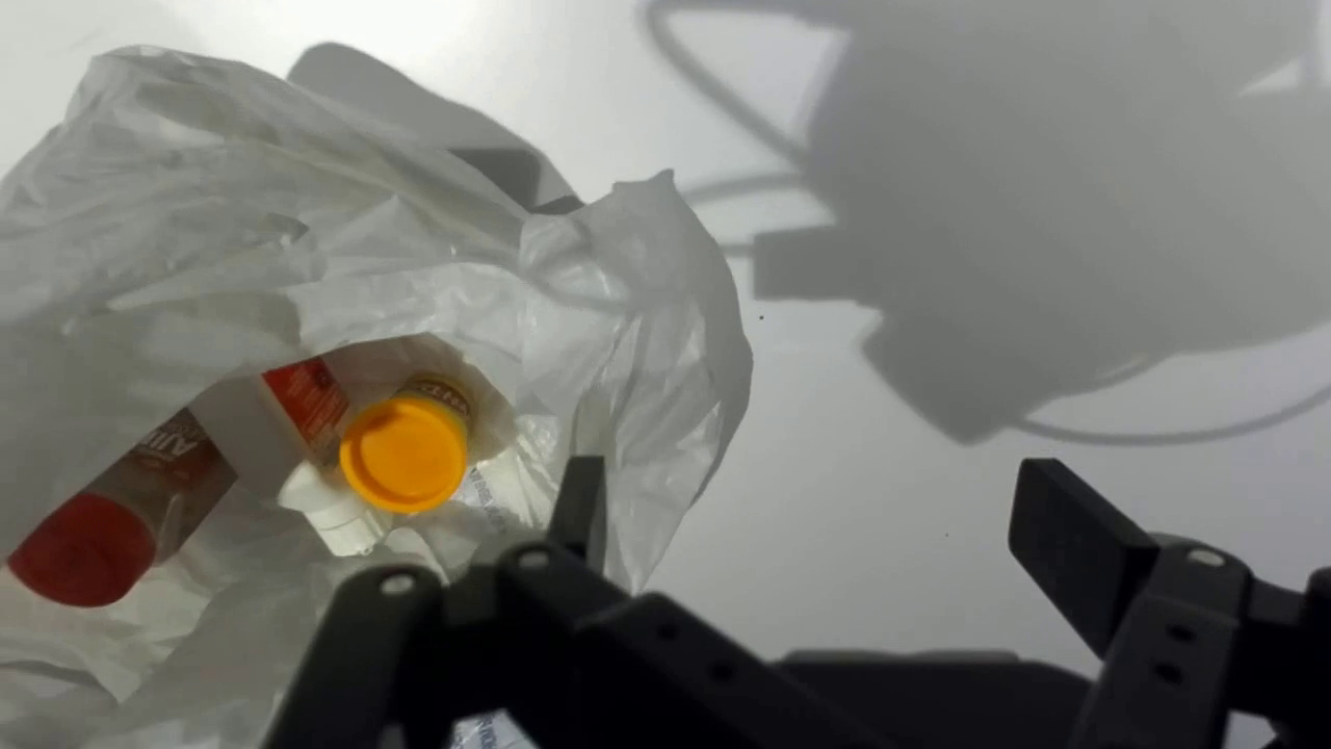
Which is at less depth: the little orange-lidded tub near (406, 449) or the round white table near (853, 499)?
The little orange-lidded tub

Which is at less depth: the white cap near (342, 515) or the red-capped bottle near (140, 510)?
The red-capped bottle

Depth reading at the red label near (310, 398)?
32.4 centimetres

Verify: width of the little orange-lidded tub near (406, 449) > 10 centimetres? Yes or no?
No

